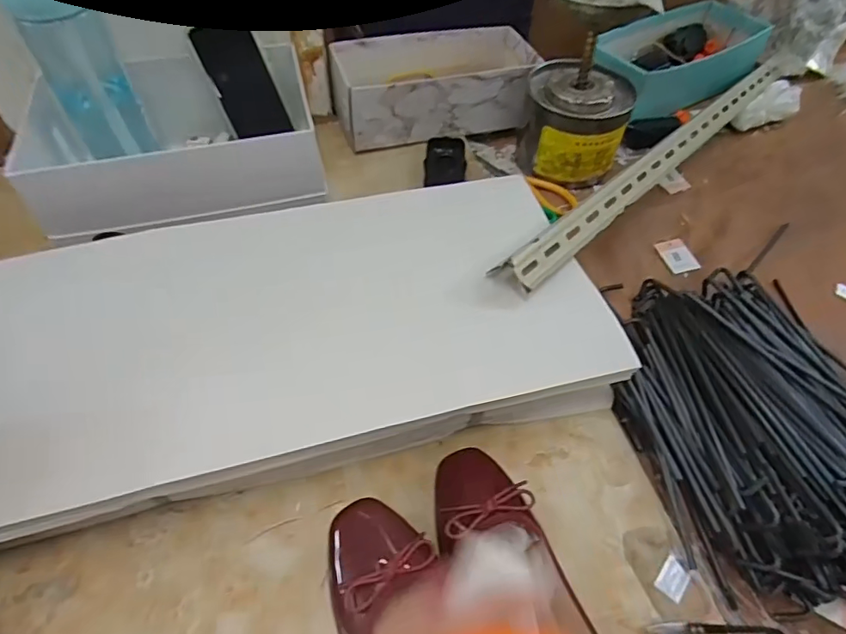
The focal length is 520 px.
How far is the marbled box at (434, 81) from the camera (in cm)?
72.2
